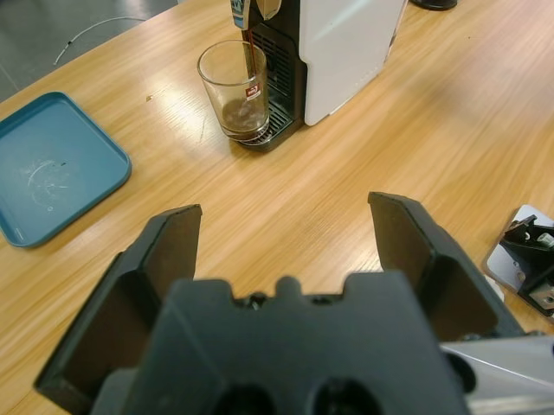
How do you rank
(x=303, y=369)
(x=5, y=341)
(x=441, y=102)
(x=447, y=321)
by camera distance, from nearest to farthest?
(x=303, y=369), (x=447, y=321), (x=5, y=341), (x=441, y=102)

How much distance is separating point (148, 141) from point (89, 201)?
0.110m

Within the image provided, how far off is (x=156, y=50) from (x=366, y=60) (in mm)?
356

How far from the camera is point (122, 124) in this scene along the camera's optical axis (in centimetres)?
37.5

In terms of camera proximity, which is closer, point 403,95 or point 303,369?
point 303,369

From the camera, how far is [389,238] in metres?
0.108

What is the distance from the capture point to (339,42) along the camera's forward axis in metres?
0.282

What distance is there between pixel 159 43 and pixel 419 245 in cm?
55.7

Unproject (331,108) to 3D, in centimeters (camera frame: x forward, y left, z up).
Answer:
(36.8, -7.0, 16.6)

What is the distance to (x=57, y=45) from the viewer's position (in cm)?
170.7

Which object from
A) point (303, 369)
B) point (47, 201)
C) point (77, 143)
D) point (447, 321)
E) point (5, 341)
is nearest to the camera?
point (303, 369)

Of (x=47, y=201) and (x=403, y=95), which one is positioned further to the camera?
(x=403, y=95)

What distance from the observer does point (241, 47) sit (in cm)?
28.3

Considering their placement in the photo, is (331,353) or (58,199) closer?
(331,353)

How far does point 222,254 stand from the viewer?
0.961 feet

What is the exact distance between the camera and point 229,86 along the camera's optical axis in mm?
257

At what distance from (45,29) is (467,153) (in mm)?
2813

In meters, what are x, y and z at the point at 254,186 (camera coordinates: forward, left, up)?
(0.330, 0.037, 0.049)

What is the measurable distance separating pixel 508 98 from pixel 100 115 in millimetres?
622

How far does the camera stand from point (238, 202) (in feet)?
1.050

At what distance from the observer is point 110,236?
30.4 centimetres

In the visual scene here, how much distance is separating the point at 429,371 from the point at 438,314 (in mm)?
49

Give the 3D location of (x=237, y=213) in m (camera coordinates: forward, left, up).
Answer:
(0.314, 0.055, 0.013)
